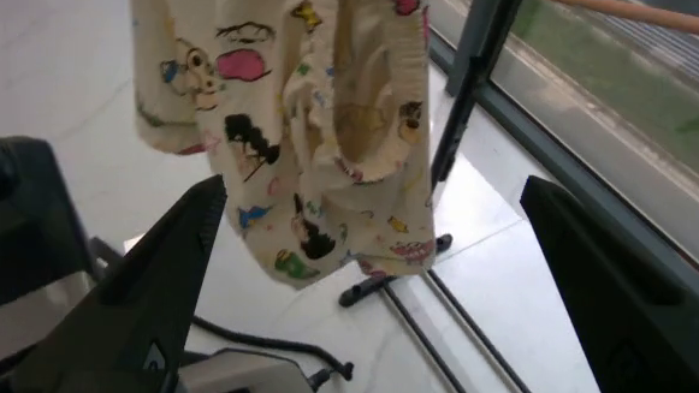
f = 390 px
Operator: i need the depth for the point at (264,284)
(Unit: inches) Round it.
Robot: ~50 in
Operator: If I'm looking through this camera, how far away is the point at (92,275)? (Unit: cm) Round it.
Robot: ~34 cm
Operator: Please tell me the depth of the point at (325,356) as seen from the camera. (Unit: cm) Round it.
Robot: ~116 cm
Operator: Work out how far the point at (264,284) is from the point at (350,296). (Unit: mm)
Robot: ~285 mm
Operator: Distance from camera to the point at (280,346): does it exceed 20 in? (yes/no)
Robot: yes
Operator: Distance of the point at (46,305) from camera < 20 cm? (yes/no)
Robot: no
